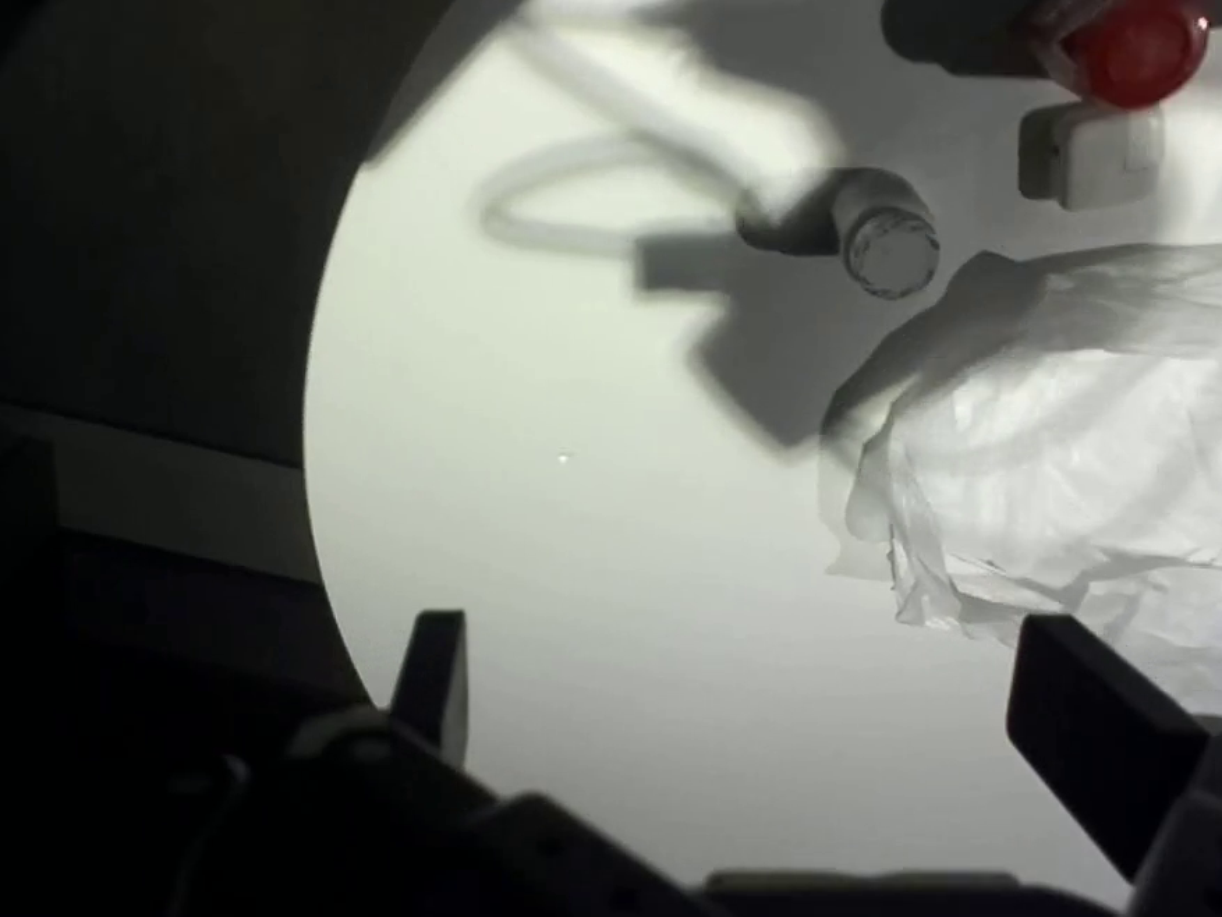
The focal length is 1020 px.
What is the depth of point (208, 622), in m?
1.86
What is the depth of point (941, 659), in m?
0.71
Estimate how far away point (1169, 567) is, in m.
0.63
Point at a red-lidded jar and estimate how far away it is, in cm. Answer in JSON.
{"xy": [1119, 46], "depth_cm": 41.2}
